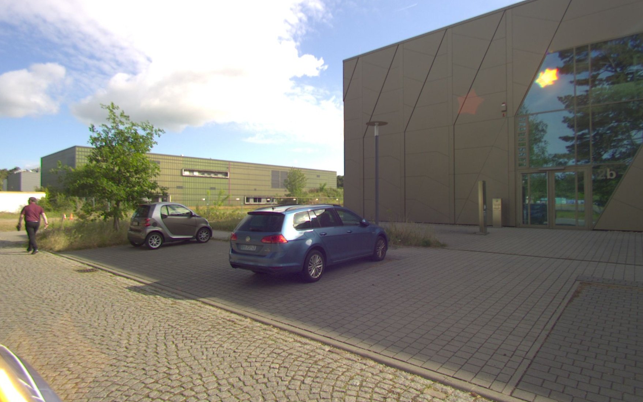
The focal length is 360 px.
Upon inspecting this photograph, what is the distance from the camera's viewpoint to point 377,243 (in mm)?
8928

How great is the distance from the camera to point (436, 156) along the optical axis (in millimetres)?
18893

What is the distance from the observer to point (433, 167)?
18961 millimetres

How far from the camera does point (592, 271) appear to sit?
24.1 ft

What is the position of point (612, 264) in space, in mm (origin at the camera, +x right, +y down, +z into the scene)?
(6333, 1344, 8039)

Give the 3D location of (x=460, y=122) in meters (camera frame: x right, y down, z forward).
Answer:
(6.91, -3.79, 18.11)

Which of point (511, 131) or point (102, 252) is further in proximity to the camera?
point (511, 131)

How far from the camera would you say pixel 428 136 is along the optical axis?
19.3 metres

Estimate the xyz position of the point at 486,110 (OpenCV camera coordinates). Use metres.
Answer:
(7.82, -4.17, 17.28)

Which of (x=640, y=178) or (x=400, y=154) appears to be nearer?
(x=640, y=178)

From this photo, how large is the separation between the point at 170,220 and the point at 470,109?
14489mm

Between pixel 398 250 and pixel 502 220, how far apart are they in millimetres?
7885

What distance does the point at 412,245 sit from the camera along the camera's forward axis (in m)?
11.6

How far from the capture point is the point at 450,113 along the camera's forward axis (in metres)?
18.4

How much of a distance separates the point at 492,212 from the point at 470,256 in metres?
8.68

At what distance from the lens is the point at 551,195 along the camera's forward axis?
51.2 feet

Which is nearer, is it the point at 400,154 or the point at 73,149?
the point at 400,154

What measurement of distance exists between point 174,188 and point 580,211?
67670 mm

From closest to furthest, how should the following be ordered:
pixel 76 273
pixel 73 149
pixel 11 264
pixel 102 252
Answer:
pixel 76 273
pixel 11 264
pixel 102 252
pixel 73 149

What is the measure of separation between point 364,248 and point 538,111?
1230cm

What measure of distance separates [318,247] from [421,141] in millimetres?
13708

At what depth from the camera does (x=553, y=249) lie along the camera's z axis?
10229 millimetres

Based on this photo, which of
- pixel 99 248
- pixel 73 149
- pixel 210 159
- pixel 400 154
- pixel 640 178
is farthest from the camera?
pixel 210 159
